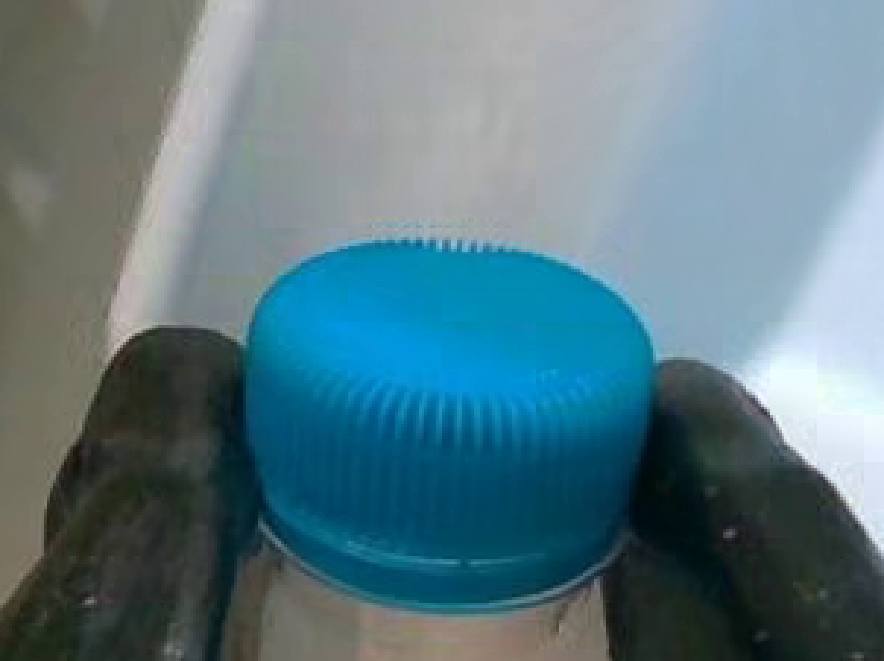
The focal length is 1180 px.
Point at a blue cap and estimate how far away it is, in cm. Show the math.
Pixel: (443, 422)
Edges: (247, 425), (648, 425)
Apparent span = 648 - 247 = 401 px
Physical span ≈ 2.8 cm
Depth = focal length × physical span / apparent span = 1180 × 2.8 / 401 = 8.2 cm
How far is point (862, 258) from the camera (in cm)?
15.6
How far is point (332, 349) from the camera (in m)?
0.081
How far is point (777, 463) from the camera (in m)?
0.077
